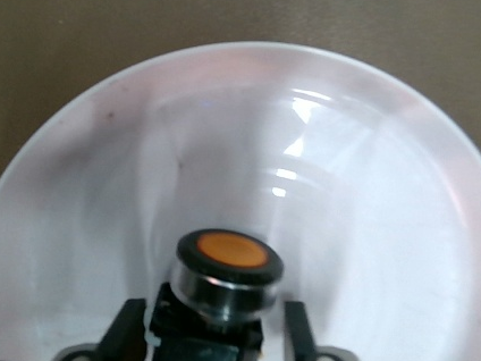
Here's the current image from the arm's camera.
With respect to the gripper tips, the lateral displacement of the pink plate at pixel (391, 209) is 6 centimetres to the right.
The straight-line distance between the gripper tips and the orange switch at pixel (224, 273) is 5 centimetres.
The z-distance from the camera to the pink plate at pixel (391, 209) is 15 centimetres.
In the gripper's frame, the pink plate at pixel (391, 209) sits relative to its pointing line, up or down, at 5 centimetres up.
